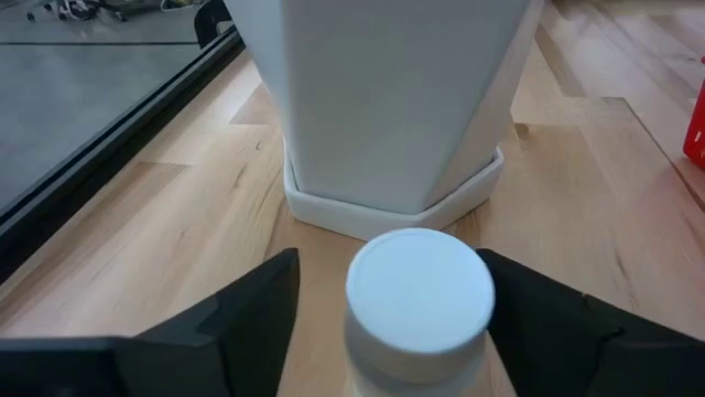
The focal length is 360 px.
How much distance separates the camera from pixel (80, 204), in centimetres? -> 22.8
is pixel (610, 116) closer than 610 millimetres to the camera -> yes
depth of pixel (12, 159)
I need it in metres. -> 1.640
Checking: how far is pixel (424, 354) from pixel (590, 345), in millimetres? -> 30
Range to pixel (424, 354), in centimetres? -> 7.5
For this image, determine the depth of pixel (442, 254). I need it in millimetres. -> 92
